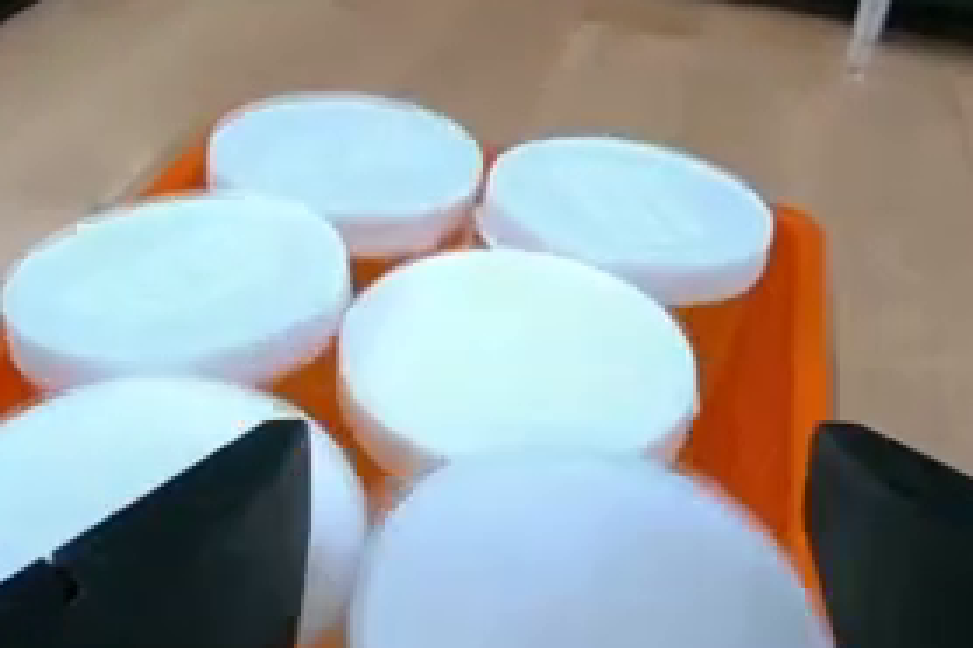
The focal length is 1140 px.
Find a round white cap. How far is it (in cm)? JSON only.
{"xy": [190, 285], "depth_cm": 15.6}
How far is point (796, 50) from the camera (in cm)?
43.4
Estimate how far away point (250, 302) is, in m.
0.152
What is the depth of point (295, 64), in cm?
38.9
